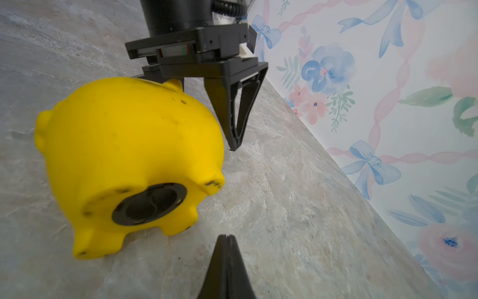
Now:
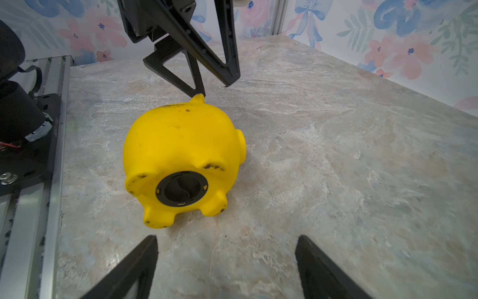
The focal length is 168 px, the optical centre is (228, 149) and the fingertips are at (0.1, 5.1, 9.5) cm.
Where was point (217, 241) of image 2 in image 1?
[169, 266]
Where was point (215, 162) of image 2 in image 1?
[218, 179]
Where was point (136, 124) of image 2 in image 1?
[97, 94]
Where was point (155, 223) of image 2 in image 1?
[94, 253]
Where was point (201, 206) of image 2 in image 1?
[163, 224]
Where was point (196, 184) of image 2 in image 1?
[168, 197]
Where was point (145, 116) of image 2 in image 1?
[114, 86]
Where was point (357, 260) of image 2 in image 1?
[283, 268]
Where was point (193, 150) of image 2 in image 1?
[196, 160]
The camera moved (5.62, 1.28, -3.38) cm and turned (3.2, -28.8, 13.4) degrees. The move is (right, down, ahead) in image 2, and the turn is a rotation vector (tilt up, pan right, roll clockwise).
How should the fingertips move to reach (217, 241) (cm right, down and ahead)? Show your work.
In image 1: (169, 266)
Lens distortion: small
With the camera's turn undone = (169, 266) rotated by (-3.2, 28.8, -13.4) degrees = (285, 281)
Disparity in x = 285 - 217 = 68 px
Pixels from centre = 285 - 228 = 57 px
Depth = (focal length * move right - pixels from centre * move ahead) / disparity = (168 * 5.62 - 57 * (-3.38)) / 68 = (944.16 - (-192.66)) / 68 = 1136.82 / 68 = 16.7 cm
Right of the camera: about -1.1 cm
Down from the camera: about 8.5 cm
From the fingertips = (right, down, depth) - fingertips = (-1.1, 8.5, 16.7) - (0.1, 5.1, 9.5) = (-1.2, 3.4, 7.2) cm
Between the fingers? no
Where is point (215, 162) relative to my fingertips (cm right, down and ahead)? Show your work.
In image 1: (218, 179)
Lens distortion: small
With the camera's turn undone = (218, 179) rotated by (-3.2, 28.8, -13.4) degrees = (317, 184)
Disparity in x = 317 - 215 = 102 px
Pixels from centre = 317 - 228 = 89 px
Depth = (focal length * move right - pixels from centre * move ahead) / disparity = (168 * 5.62 - 89 * (-3.38)) / 102 = (944.16 - (-300.82)) / 102 = 1244.98 / 102 = 12.2 cm
Right of the camera = (x - centre x) * depth / focal length = (215 - 228) * 12.2 / 168 = -0.9 cm
Down from the camera = (y - centre y) * depth / focal length = (162 - 149) * 12.2 / 168 = 0.9 cm
From the fingertips = (right, down, depth) - fingertips = (-0.9, 0.9, 12.2) - (0.1, 5.1, 9.5) = (-1.0, -4.2, 2.7) cm
Between the fingers? no
